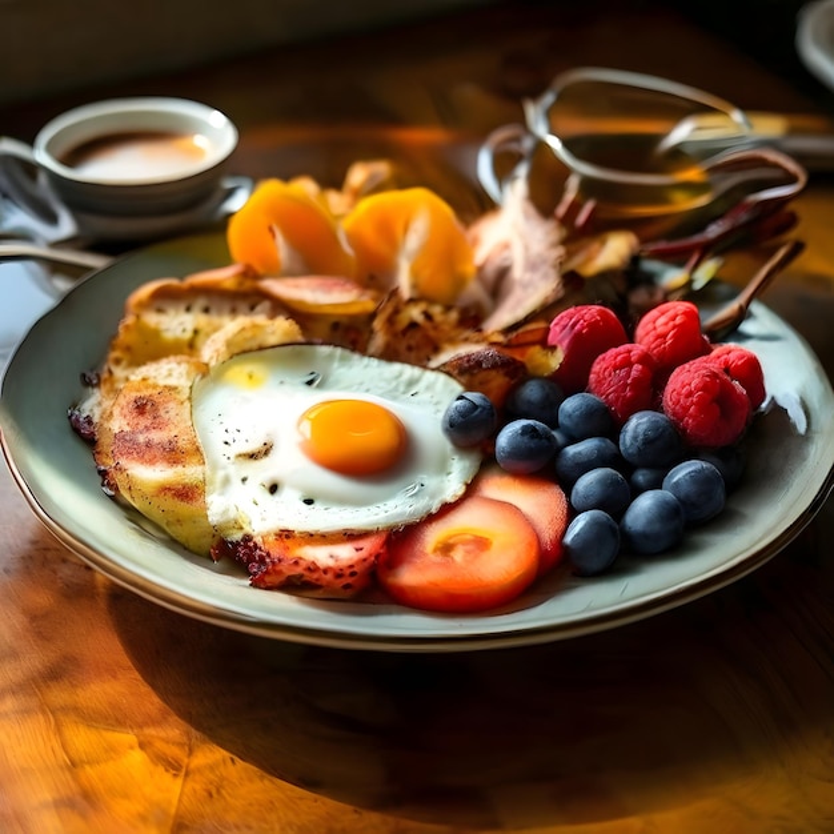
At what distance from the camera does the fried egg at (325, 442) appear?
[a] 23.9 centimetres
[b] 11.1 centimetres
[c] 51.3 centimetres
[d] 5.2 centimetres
[c] 51.3 centimetres
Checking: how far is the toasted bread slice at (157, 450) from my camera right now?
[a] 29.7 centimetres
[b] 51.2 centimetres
[b] 51.2 centimetres
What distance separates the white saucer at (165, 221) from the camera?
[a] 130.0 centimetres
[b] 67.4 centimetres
[b] 67.4 centimetres
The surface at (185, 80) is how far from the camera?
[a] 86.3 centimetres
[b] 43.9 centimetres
[a] 86.3 centimetres
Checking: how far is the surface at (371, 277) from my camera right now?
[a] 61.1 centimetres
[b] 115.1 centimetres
[a] 61.1 centimetres
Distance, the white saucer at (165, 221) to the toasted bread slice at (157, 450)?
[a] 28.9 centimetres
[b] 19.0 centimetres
[b] 19.0 centimetres
